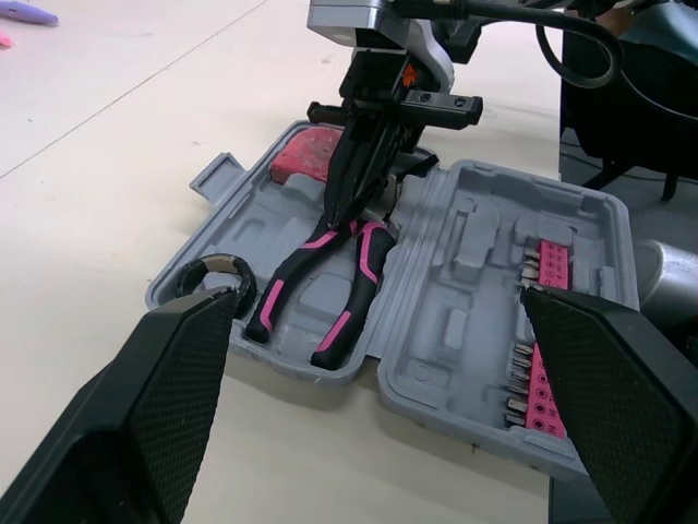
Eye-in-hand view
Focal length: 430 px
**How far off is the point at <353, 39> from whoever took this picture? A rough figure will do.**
21cm.

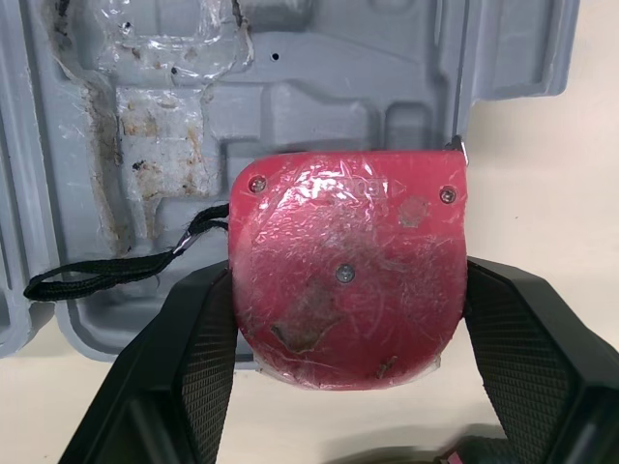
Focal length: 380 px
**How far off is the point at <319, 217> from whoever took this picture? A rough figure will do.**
9cm.

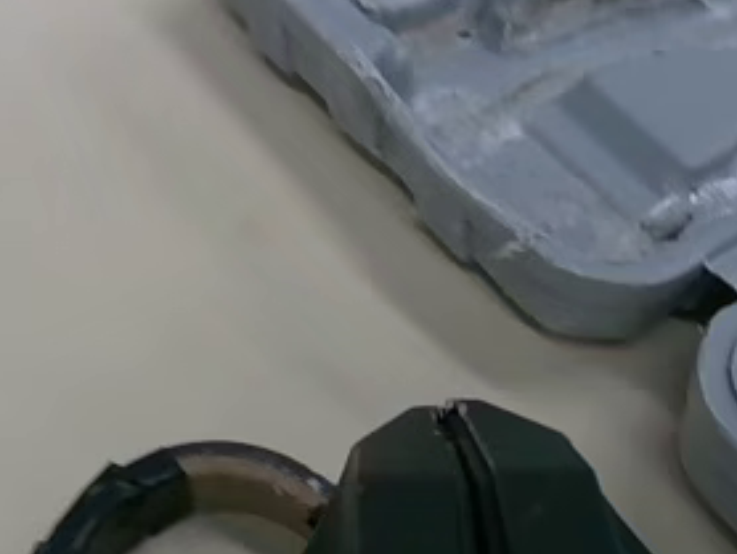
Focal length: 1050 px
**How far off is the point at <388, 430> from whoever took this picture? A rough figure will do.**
9cm.

